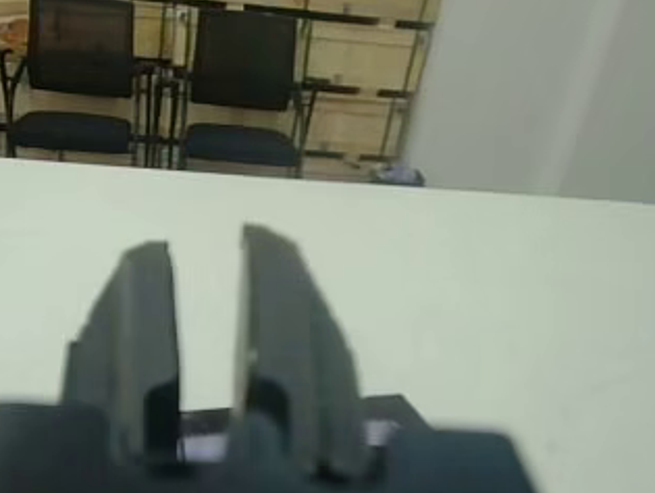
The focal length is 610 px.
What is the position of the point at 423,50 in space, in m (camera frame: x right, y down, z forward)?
(0.364, -0.771, 2.643)

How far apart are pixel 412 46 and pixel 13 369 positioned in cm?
260.3

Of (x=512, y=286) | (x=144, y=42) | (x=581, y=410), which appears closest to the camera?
(x=581, y=410)

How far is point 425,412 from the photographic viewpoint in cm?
29.8

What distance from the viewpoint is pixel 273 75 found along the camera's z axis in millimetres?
2454

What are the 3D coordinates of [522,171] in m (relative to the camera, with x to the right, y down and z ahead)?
(0.751, -0.286, 2.651)

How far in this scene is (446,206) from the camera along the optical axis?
63.8cm

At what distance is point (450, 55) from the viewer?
102.29 inches

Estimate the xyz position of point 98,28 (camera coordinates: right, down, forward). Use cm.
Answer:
(-83.4, -80.6, 221.7)

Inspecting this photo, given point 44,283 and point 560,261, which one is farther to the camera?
point 560,261

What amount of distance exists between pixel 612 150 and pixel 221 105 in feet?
4.807

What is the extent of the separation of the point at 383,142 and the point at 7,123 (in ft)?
5.051

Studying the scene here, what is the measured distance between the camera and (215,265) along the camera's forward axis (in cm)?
41.7

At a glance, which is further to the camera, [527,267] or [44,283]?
[527,267]

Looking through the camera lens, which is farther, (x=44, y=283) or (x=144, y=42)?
(x=144, y=42)

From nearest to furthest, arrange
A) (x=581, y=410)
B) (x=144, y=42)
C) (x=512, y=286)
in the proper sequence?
1. (x=581, y=410)
2. (x=512, y=286)
3. (x=144, y=42)

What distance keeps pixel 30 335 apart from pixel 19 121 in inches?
83.03

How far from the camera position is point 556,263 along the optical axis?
1.754 ft

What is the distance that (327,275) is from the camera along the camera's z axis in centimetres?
43.3

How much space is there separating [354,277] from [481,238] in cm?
16.9

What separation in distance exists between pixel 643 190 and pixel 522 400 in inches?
99.02

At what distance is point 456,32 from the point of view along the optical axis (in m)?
2.570

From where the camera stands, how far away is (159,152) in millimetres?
2477
